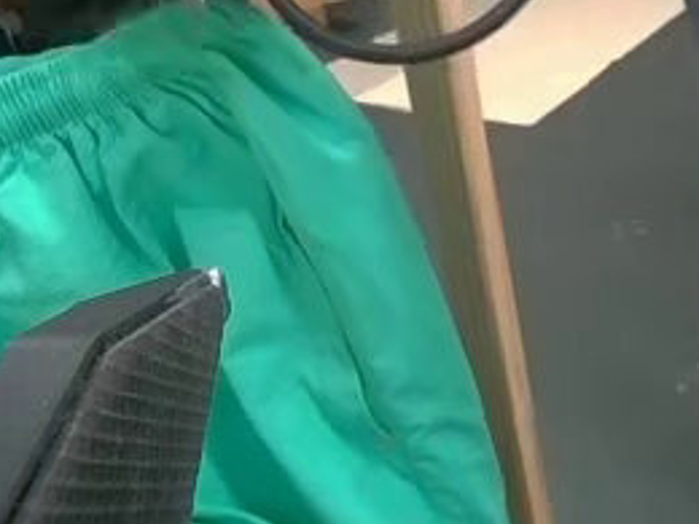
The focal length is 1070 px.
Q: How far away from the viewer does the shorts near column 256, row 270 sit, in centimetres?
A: 41.9 cm
